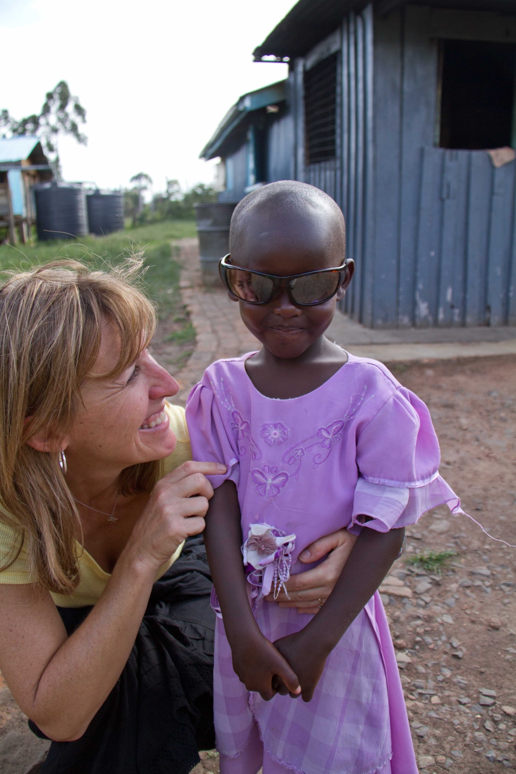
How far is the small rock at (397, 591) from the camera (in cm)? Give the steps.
Opposite edges: (378, 588), (412, 592)
Real size ≈ 14.4 cm
Size in the image = √((412 - 378)² + (592 - 588)²) = 34 px
Focal length ≈ 600 px
Distance from the camera = focal length · real size / size in the image = 600 · 14.4 / 34 = 254.1 cm
